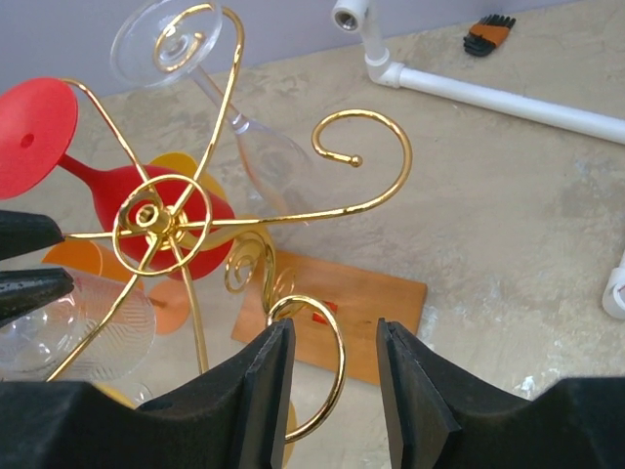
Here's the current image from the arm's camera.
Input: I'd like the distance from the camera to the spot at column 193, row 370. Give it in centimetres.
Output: Approx. 54.3 centimetres.
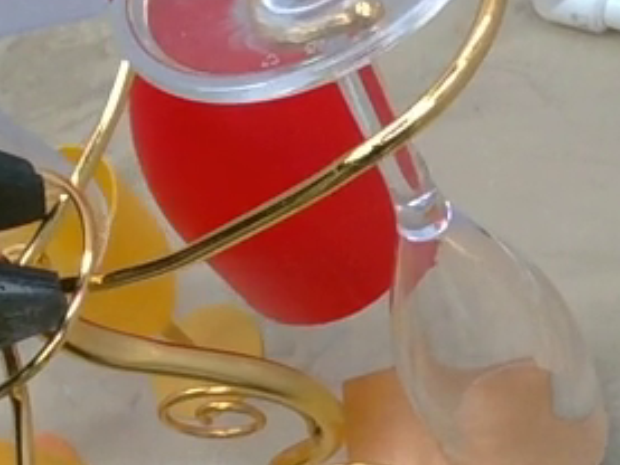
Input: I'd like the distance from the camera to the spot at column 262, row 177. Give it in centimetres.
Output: Approx. 28.0 centimetres.
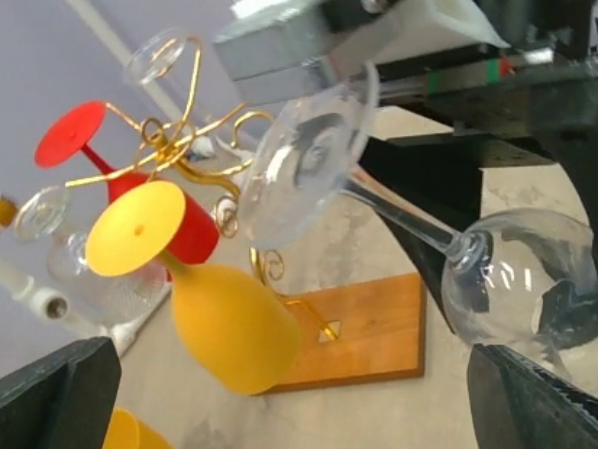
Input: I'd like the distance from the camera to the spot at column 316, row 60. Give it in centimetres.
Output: Approx. 16.4 centimetres.
